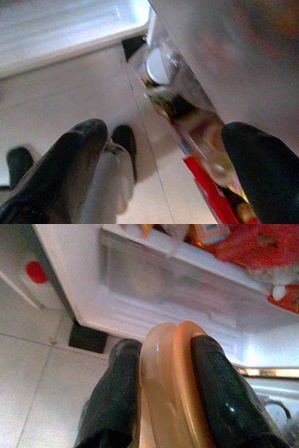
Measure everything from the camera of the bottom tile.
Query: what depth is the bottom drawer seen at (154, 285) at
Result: Close to 494 millimetres.
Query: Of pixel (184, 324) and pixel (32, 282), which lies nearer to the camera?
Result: It looks like pixel (184, 324) is nearer.
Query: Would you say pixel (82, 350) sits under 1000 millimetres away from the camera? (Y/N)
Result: Y.
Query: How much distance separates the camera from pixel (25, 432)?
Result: Approximately 554 millimetres.
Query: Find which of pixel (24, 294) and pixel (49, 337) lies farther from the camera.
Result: Pixel (49, 337), it's more distant.
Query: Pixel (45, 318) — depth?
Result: Close to 611 millimetres.
